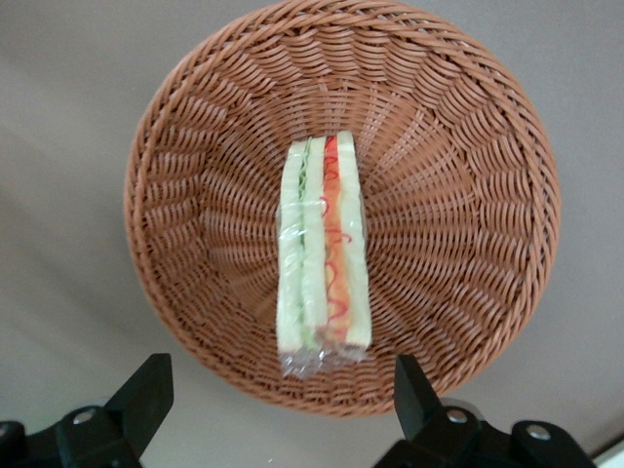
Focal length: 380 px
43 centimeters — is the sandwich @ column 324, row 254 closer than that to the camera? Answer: Yep.
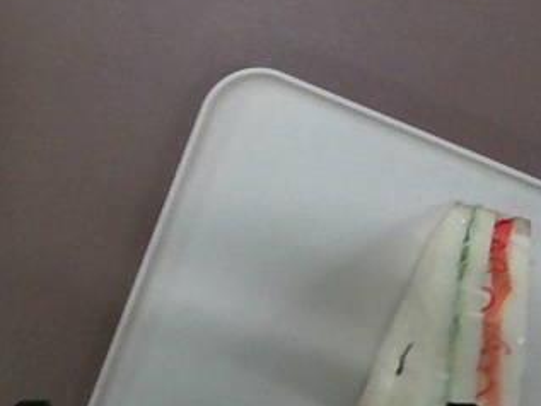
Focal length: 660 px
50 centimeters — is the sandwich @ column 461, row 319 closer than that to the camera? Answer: Yep.
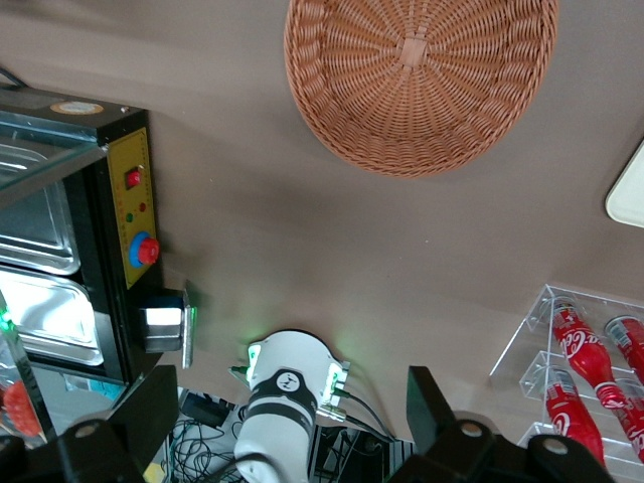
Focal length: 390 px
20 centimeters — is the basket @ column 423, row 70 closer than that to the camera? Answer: Nope.
